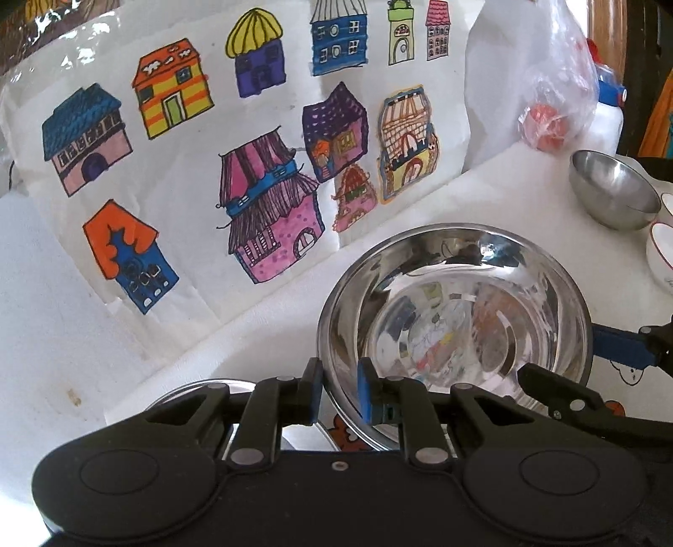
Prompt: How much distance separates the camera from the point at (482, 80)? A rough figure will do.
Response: Approximately 27 centimetres.

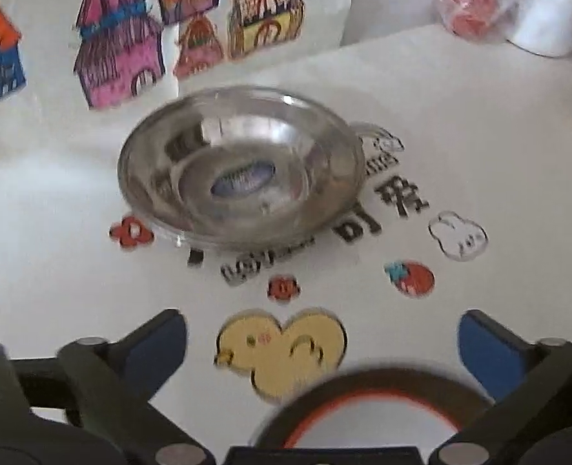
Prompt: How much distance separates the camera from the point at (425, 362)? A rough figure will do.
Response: Approximately 25 centimetres.

